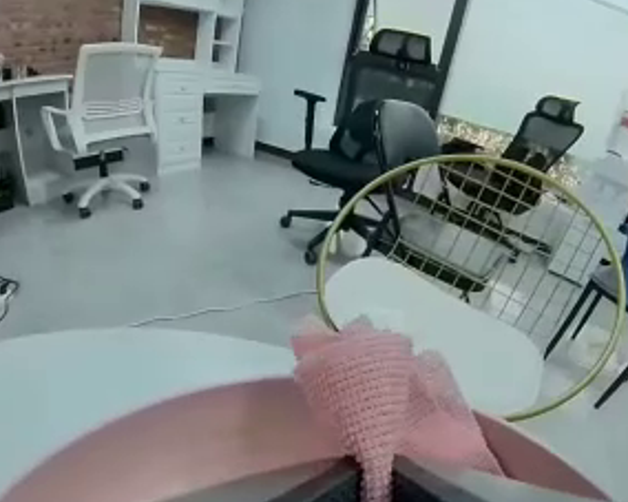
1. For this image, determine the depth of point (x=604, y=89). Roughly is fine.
approximately 68in
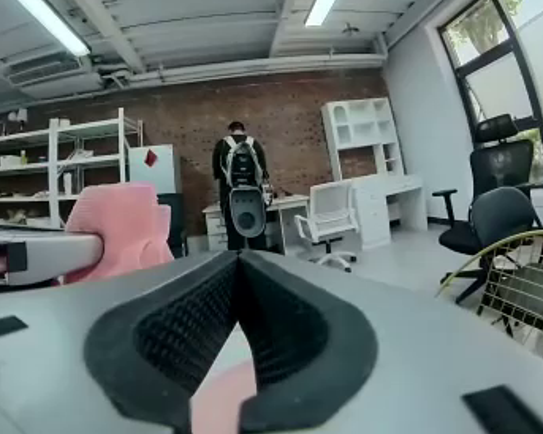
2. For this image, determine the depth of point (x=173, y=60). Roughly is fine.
approximately 103in
